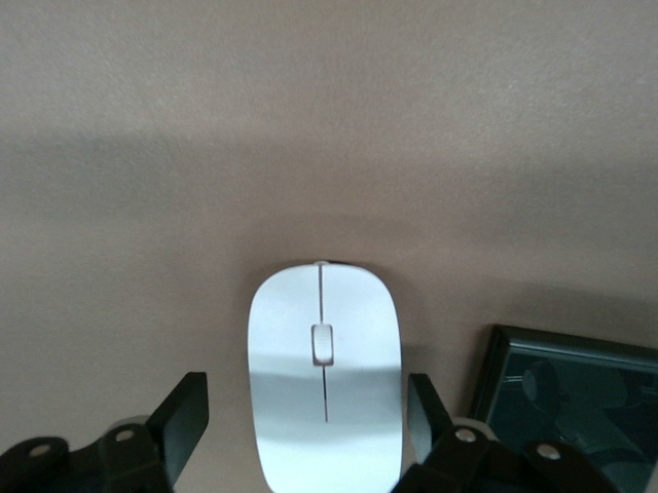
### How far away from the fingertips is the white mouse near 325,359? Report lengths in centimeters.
3.3

